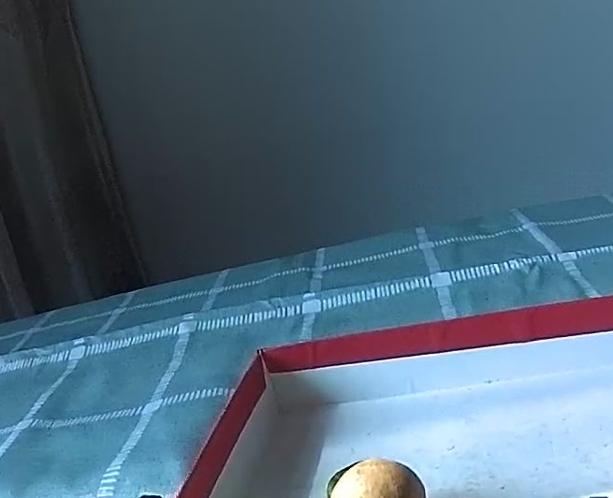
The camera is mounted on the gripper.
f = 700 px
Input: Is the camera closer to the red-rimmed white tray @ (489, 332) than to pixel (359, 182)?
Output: yes
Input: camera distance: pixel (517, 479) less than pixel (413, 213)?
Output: yes
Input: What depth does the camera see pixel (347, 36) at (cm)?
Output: Somewhere near 113.3 centimeters.
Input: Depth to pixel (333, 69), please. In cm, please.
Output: About 115.7 centimeters.
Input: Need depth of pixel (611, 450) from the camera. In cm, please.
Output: The camera is 25.0 centimeters from pixel (611, 450).
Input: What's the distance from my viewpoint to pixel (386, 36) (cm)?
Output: It's about 111.3 centimeters away.
